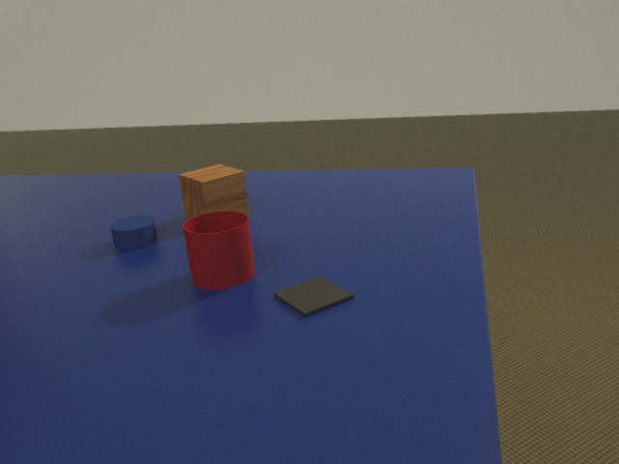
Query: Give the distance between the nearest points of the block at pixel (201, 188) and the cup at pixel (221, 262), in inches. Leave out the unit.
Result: 4.0
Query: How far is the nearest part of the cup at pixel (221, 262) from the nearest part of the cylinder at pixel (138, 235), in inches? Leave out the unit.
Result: 3.9
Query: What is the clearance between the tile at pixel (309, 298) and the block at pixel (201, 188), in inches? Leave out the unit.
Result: 7.6
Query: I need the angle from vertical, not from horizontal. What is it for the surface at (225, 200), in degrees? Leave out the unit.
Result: 0
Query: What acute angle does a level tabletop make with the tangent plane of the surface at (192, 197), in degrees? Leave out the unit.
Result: 90
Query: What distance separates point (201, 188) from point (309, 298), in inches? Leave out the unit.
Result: 9.0
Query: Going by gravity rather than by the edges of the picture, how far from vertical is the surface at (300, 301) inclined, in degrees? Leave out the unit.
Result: 90
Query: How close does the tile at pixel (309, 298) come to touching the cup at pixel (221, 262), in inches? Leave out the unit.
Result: 1.6
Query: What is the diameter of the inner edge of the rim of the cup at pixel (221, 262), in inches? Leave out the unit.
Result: 2.2
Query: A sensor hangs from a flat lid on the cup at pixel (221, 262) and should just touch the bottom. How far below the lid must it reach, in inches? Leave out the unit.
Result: 1.9
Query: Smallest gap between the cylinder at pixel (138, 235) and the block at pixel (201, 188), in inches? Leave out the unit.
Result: 2.0
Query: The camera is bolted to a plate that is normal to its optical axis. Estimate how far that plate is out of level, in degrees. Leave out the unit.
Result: 69
